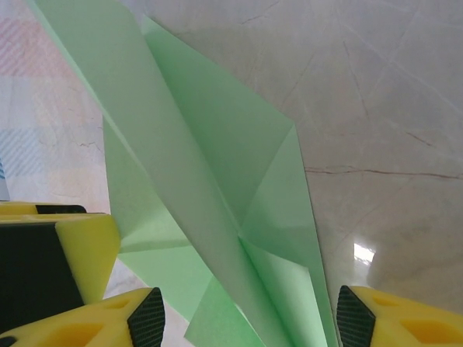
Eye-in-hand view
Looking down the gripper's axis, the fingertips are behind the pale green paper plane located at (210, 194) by 0.049 m.
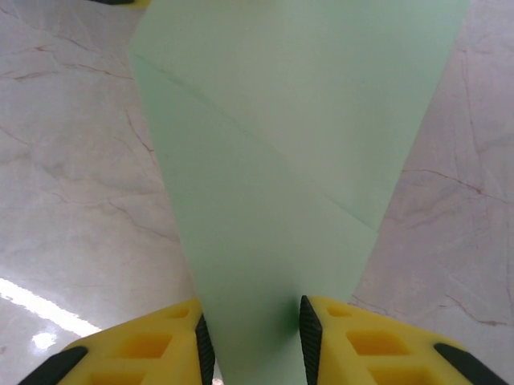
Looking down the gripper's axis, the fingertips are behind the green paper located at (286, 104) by 0.050 m.
